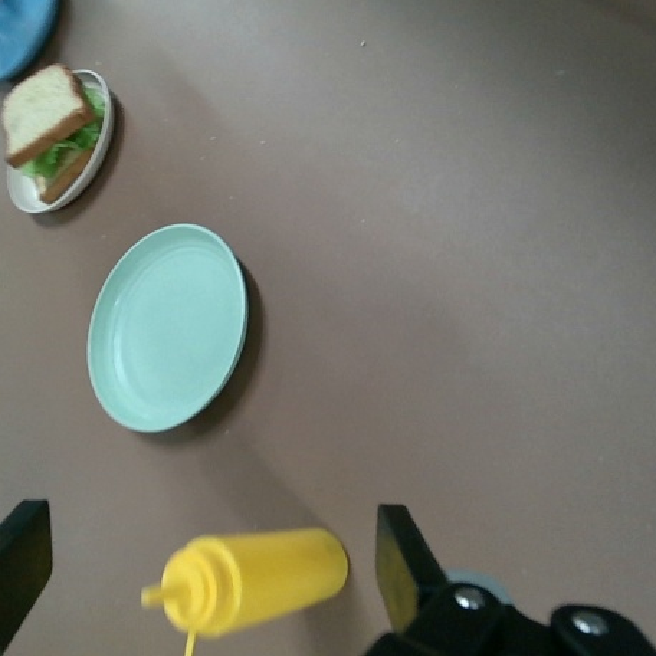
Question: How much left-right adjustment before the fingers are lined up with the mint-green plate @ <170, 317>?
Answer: left: 6.8 centimetres

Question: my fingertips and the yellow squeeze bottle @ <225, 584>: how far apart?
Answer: 14.6 centimetres

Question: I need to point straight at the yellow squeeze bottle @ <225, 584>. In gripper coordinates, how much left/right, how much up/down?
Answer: left: 0.4 centimetres, then down: 9.4 centimetres

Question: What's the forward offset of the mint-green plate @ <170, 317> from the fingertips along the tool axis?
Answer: 38.3 centimetres

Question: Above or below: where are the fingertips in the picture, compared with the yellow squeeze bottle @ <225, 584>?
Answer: above

